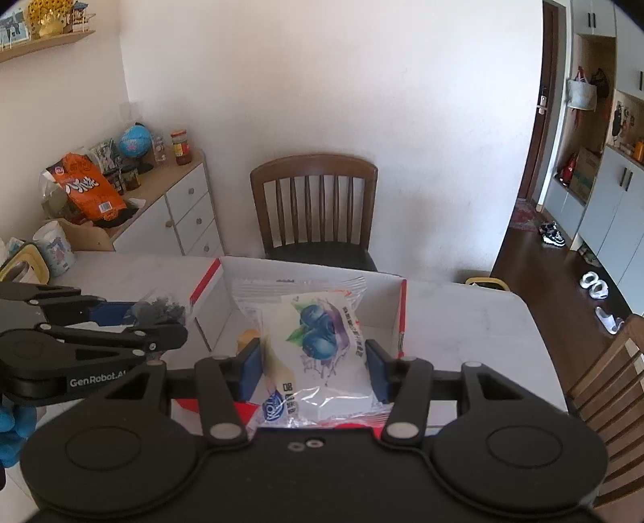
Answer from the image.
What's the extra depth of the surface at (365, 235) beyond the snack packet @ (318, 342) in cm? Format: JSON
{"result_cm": 102.3}
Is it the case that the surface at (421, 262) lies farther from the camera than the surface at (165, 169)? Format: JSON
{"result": true}
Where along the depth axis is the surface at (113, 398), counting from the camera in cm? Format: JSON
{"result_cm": 6.5}
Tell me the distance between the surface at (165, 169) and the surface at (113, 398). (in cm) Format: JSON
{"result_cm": 118.2}
